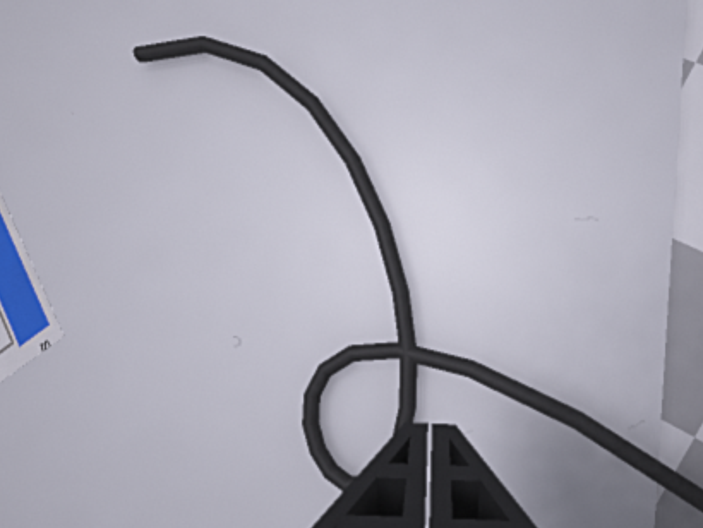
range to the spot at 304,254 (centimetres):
18
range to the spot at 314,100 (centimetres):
17
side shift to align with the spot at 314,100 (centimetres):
left by 4
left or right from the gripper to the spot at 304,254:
left
